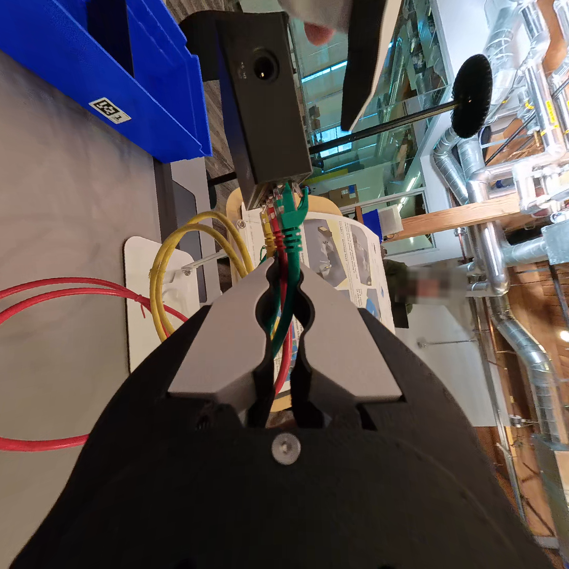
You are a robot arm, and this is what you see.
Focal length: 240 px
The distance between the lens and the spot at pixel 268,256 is 5.3 inches.
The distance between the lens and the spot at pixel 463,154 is 114.7 inches.
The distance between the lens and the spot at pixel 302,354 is 3.0 inches.
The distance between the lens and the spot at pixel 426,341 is 161.8 inches.
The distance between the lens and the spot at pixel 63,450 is 9.7 inches.
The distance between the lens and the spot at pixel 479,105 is 52.4 inches.
